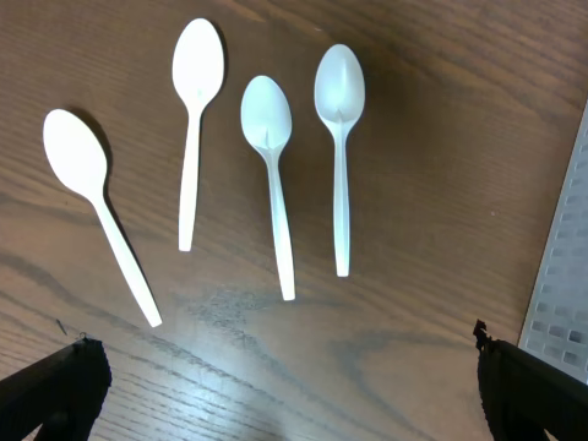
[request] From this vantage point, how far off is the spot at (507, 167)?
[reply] 30.4cm, roughly.
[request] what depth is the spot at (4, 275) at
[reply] 28.1cm or so.
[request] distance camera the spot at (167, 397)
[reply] 28.1cm.
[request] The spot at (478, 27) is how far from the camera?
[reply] Looks like 31.1cm.
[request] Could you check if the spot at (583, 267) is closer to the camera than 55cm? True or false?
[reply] True.
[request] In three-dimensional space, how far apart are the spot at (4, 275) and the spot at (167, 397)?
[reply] Around 14.7cm, point to point.
